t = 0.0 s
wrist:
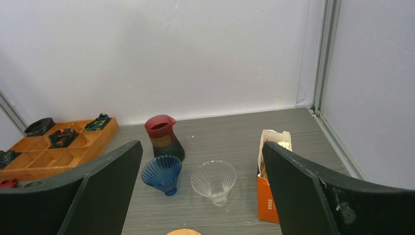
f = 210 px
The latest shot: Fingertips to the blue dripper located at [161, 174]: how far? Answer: 0.40 m.
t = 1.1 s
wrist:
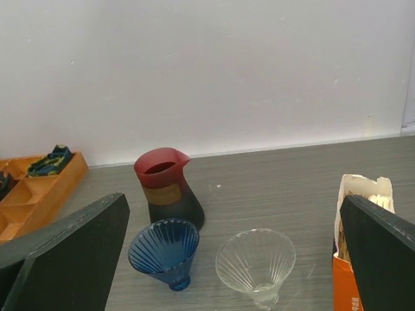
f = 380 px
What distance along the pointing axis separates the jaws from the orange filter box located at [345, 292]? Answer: 0.05 m.
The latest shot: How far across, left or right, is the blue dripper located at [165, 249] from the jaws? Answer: Left 0.10 m.
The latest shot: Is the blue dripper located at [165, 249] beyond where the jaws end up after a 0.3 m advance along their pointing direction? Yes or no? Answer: No.
